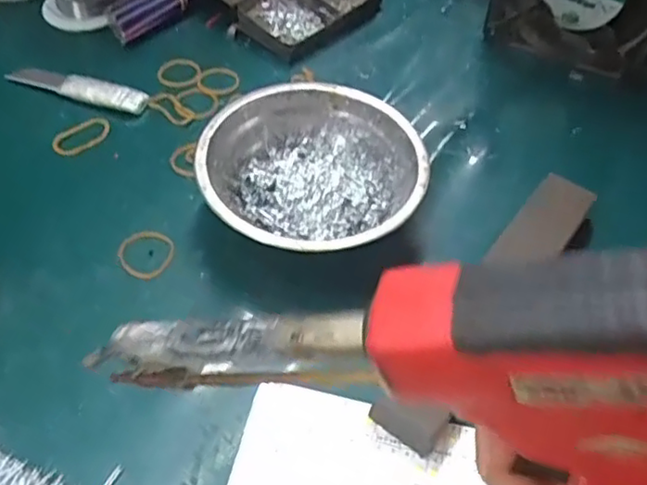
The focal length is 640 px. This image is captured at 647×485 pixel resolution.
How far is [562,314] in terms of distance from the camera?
13.6 cm

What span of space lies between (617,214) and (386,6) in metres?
0.264

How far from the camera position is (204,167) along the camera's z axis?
0.348 meters

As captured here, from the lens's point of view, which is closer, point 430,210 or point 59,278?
point 59,278

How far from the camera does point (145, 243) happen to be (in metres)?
0.365

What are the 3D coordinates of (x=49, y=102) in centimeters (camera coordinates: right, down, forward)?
(-18.6, -9.5, 43.7)

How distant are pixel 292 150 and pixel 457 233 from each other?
115 millimetres

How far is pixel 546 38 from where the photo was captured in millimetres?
486

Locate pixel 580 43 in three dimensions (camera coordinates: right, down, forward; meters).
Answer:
(0.188, -0.145, 0.469)

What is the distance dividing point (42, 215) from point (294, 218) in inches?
5.87

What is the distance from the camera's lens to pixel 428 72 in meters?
0.486

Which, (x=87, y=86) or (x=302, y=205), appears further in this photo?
(x=87, y=86)

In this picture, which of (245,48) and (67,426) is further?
(245,48)

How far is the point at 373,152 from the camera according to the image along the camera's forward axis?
40.0cm

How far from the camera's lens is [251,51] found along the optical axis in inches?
19.35

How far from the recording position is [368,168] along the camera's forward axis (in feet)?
1.320

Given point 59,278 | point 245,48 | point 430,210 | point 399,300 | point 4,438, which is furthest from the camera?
point 245,48

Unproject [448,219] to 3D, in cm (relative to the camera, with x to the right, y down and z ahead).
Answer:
(7.4, -1.3, 38.0)

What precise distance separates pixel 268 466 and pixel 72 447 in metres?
0.089

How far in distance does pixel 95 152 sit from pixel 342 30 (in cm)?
20.6

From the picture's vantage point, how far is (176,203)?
0.385 m

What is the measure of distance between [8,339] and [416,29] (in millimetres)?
371

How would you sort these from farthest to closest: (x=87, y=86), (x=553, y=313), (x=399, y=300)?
(x=87, y=86) > (x=399, y=300) > (x=553, y=313)
